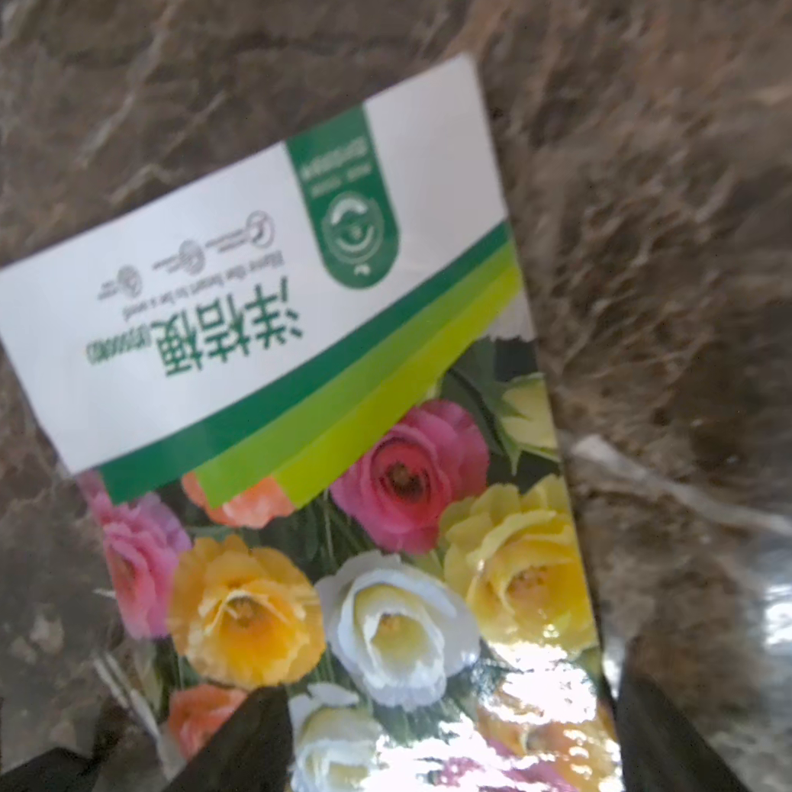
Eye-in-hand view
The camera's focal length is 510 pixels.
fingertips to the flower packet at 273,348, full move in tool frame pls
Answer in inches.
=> left 1.4 in; up 2.2 in; forward 1.3 in
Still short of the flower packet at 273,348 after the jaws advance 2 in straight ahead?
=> no
